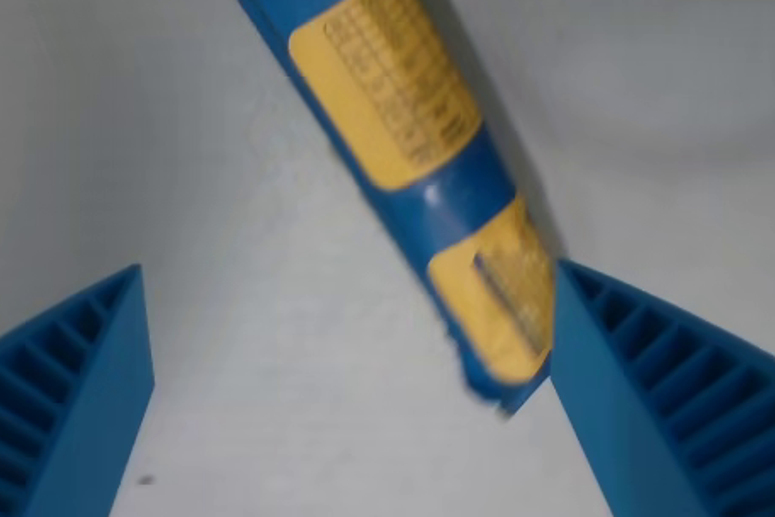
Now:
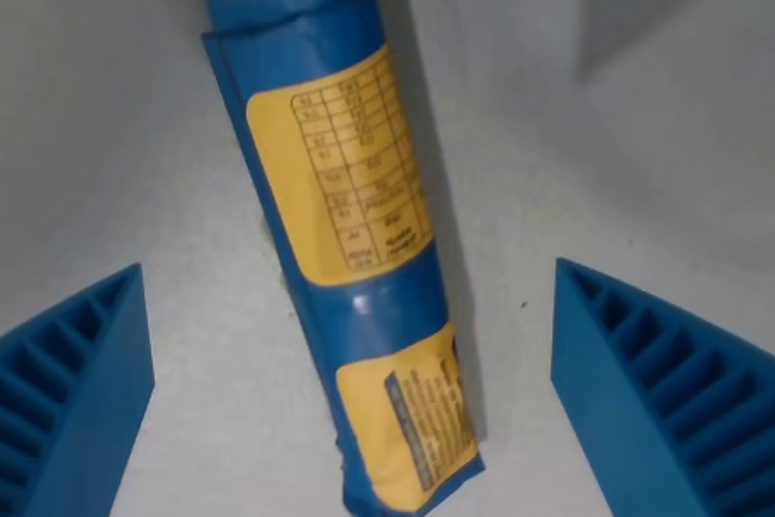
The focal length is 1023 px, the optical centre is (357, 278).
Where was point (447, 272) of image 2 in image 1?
[508, 155]
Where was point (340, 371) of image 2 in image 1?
[431, 264]
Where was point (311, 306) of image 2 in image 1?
[389, 210]
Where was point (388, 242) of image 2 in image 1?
[442, 133]
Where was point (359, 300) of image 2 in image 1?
[430, 192]
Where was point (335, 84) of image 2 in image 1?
[357, 1]
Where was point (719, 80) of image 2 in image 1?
out of view
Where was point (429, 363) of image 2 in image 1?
[508, 235]
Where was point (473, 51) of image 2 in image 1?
out of view
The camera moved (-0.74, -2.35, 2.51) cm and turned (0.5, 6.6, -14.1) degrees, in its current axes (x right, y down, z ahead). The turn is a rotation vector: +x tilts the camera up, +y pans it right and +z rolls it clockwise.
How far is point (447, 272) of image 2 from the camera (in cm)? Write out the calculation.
Match in image 1: (508, 155)
Lens distortion: small
Without the rotation = (508, 155) rotated by (-0.5, -6.6, 14.1) degrees = (414, 191)
Parallax in y = 191 - 272 = -81 px
Pixels from centre = 191 - 278 = -87 px
Depth = (focal length · move down - pixels from centre · move ahead) / parallax = (1023 · (-2.35) - (-87) · 2.51) / (-81) = (-2404.05 - (-218.37)) / (-81) = -2185.68 / (-81) = 27.0 cm
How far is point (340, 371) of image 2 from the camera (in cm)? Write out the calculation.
Match in image 1: (431, 264)
Lens distortion: small
Without the rotation = (431, 264) rotated by (-0.5, -6.6, 14.1) degrees = (314, 277)
Parallax in y = 277 - 371 = -94 px
Pixels from centre = 277 - 278 = -1 px
Depth = (focal length · move down - pixels from centre · move ahead) / parallax = (1023 · (-2.35) - (-1) · 2.51) / (-94) = (-2404.05 - (-2.51)) / (-94) = -2401.54 / (-94) = 25.5 cm
